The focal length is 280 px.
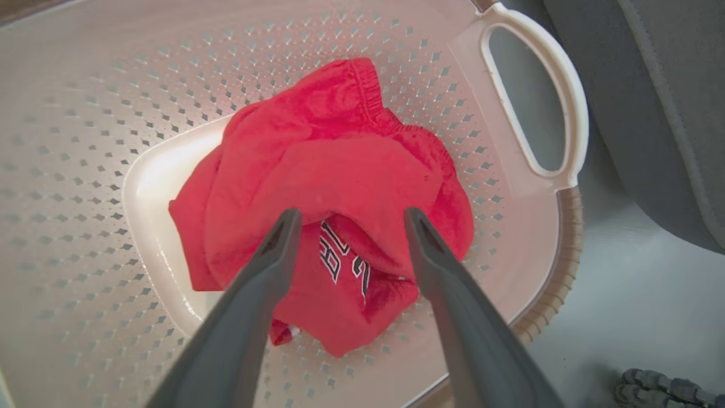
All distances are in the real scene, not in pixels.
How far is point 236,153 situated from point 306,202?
68 millimetres

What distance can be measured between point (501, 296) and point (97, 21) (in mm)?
253

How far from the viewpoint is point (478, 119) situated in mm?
195

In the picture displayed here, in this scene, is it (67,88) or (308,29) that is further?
(308,29)

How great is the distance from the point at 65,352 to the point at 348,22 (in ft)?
0.840

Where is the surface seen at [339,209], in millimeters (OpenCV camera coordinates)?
(-11, 7, 139)

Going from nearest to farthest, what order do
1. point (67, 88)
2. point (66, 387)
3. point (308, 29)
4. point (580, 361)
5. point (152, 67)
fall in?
1. point (66, 387)
2. point (67, 88)
3. point (152, 67)
4. point (308, 29)
5. point (580, 361)

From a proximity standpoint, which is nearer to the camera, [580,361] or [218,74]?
[218,74]

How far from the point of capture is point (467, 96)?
0.196 m

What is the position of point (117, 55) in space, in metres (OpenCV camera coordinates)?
(-0.134, -0.077, 0.144)

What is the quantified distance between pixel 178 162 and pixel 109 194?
55 millimetres

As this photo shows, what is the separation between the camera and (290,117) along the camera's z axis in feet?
0.634

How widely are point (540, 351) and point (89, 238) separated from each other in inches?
17.87

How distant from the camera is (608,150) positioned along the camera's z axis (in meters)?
0.332

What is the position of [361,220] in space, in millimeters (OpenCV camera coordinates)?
(-1, 12, 141)

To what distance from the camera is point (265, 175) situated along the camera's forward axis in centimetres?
16.4

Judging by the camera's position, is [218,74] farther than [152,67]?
Yes

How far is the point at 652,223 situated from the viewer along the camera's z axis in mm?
386

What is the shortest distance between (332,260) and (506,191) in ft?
0.426

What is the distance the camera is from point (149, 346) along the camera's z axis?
177 millimetres

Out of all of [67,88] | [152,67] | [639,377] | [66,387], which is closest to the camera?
[66,387]

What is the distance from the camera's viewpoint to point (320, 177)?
0.148 metres

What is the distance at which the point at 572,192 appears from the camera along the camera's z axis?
0.507 ft
